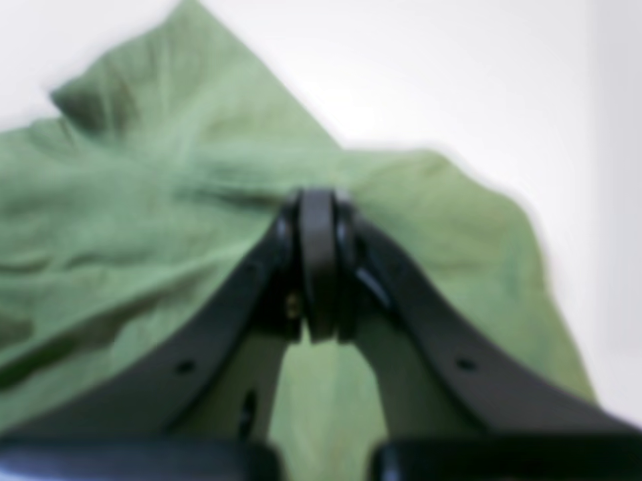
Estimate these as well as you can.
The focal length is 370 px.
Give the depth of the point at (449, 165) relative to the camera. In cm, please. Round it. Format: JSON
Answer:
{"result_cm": 20}
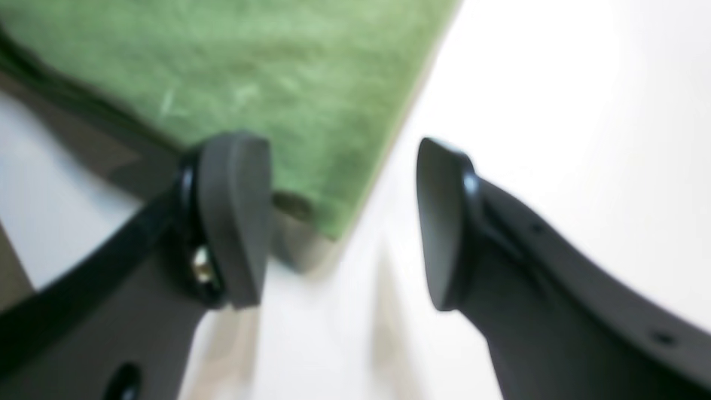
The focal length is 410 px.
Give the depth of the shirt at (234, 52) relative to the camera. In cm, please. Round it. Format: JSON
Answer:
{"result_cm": 14}
